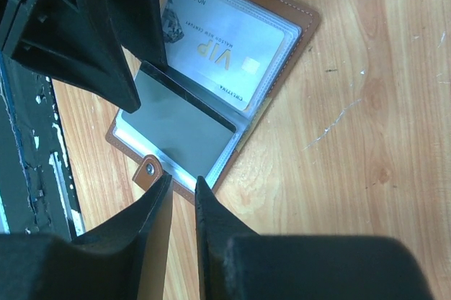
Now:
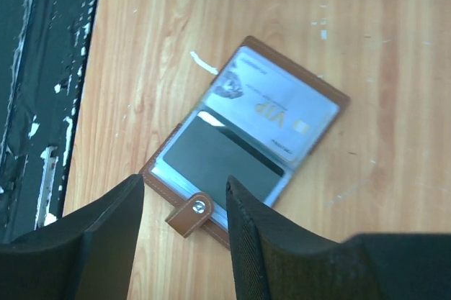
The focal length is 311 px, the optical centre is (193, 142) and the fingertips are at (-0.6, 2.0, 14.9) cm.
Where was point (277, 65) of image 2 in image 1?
out of view
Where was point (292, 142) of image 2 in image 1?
[242, 85]
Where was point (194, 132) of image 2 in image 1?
[142, 87]
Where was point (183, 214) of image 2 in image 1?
[141, 175]
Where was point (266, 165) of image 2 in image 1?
[215, 120]
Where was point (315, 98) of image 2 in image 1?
[265, 22]
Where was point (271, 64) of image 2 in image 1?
out of view
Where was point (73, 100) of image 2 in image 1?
[52, 106]
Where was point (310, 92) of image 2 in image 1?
[258, 16]
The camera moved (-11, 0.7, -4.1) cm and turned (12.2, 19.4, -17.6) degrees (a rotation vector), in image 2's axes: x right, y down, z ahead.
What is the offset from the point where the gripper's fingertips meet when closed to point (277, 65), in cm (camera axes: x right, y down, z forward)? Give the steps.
In image 1: out of view, so can't triangulate
Depth by eye ≈ 26.0 cm
Right of the camera = (x − centre x) × depth / focal length = (277 − 193) × 26.0 / 311 = 7.0 cm
Down from the camera = (y − centre y) × depth / focal length = (65 − 142) × 26.0 / 311 = -6.4 cm
From the fingertips = (right, down, depth) − fingertips = (7.0, -6.4, 26.0) − (-0.6, 2.0, 14.9) = (7.6, -8.4, 11.1) cm
Is that point where the fingertips would close? no
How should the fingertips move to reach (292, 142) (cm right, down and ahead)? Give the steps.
In image 1: (242, 85)
Lens distortion: small
Without the rotation = (242, 85) rotated by (-12.2, -19.4, 17.6) degrees = (142, 153)
Disparity in x = 142 − 292 = -150 px
Pixels from centre = 142 − 193 = -51 px
Depth = (focal length × move right − pixels from centre × move ahead) / disparity = (311 × (-11) − (-51) × (-4.1)) / (-150) = (-3421 − 209.1) / (-150) = -3630.1 / (-150) = 24.2 cm
Right of the camera = (x − centre x) × depth / focal length = (292 − 193) × 24.2 / 311 = 7.7 cm
Down from the camera = (y − centre y) × depth / focal length = (142 − 142) × 24.2 / 311 = 0.0 cm
From the fingertips = (right, down, depth) − fingertips = (7.7, 0.0, 24.2) − (-0.6, 2.0, 14.9) = (8.3, -2.0, 9.3) cm
Is that point where the fingertips would close? no
